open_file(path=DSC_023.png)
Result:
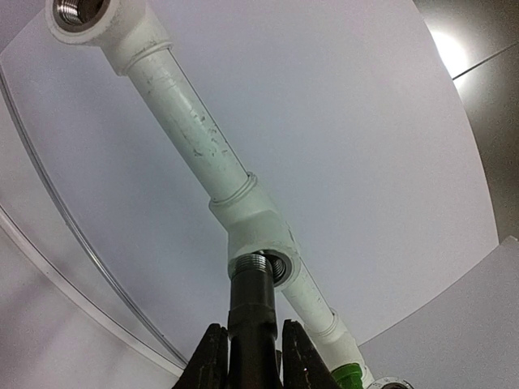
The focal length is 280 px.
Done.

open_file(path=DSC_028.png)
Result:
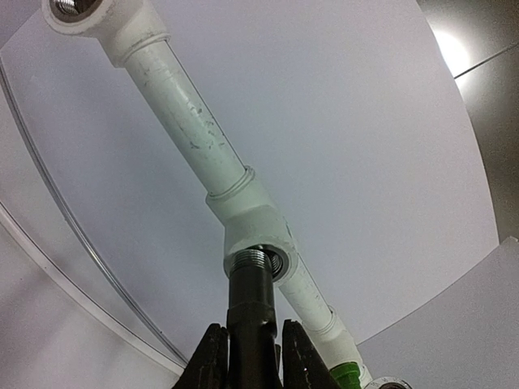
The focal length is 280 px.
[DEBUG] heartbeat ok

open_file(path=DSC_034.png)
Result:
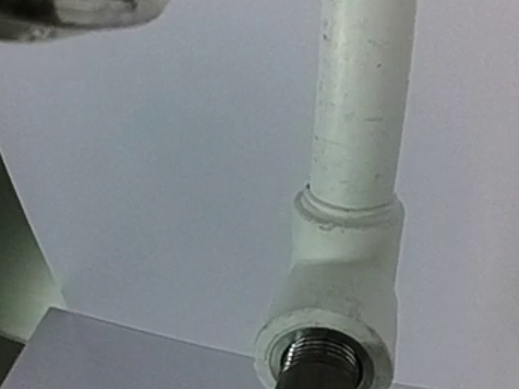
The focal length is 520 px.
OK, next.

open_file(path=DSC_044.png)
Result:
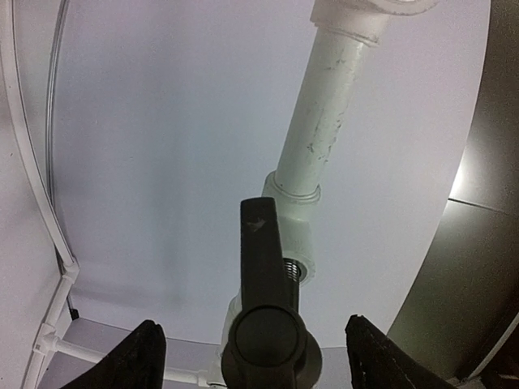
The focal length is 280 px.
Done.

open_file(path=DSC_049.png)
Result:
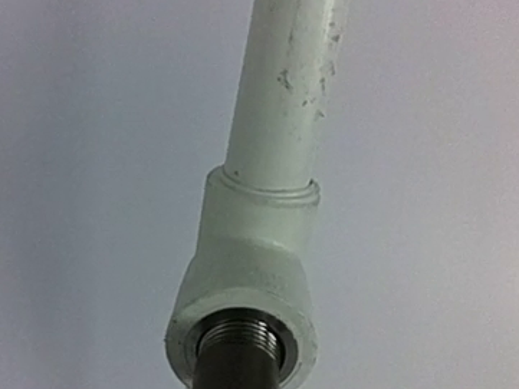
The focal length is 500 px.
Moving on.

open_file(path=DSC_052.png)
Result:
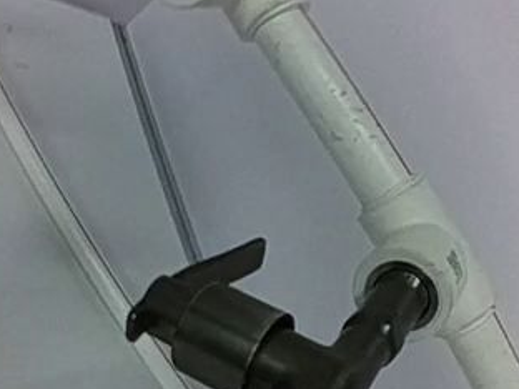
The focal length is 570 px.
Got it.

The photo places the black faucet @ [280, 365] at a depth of 149 millimetres.
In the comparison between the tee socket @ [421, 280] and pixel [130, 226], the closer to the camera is the tee socket @ [421, 280].
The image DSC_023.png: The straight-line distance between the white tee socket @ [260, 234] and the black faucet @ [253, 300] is 44 millimetres.
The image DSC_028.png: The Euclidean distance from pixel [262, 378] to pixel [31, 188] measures 570 millimetres.
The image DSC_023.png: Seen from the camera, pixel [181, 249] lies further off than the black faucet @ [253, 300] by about 472 millimetres.
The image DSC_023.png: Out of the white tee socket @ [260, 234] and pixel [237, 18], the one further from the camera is pixel [237, 18].
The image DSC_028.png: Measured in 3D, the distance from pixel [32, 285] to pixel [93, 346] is 151 millimetres.
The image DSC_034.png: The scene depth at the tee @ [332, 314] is 115 millimetres.
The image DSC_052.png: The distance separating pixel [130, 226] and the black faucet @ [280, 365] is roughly 558 millimetres.
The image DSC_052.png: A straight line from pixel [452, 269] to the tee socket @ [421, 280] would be 15 millimetres long.
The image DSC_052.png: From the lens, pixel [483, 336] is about 217 millimetres away.
